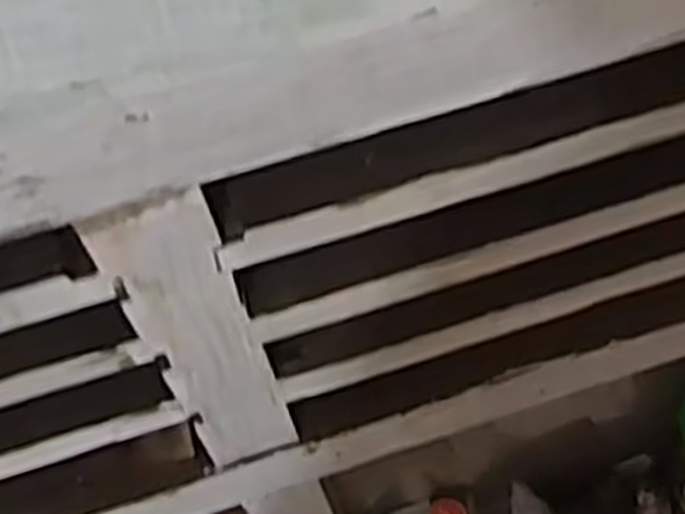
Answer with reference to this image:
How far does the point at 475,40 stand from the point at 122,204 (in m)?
0.152

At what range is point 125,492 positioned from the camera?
0.643 metres

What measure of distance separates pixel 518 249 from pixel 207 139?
203 millimetres

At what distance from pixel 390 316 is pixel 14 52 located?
29.1cm

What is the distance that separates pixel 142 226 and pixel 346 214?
0.291 feet

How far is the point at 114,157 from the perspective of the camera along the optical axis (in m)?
0.394

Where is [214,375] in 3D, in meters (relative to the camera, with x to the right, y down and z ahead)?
(-0.067, 0.064, 0.548)

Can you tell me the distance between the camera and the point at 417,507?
1019mm

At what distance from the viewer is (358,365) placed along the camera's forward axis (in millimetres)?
596

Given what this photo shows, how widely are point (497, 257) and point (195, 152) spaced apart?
194 millimetres

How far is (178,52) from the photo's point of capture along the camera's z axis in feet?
1.177

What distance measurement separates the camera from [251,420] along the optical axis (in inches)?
23.44

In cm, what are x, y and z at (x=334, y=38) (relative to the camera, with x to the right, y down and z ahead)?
(-0.2, -7.6, 37.7)

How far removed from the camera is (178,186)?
0.420 meters

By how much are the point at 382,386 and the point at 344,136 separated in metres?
0.238

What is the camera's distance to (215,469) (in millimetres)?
628

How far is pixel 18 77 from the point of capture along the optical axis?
0.348 m

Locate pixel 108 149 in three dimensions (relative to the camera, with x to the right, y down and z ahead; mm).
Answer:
(-84, -37, 390)
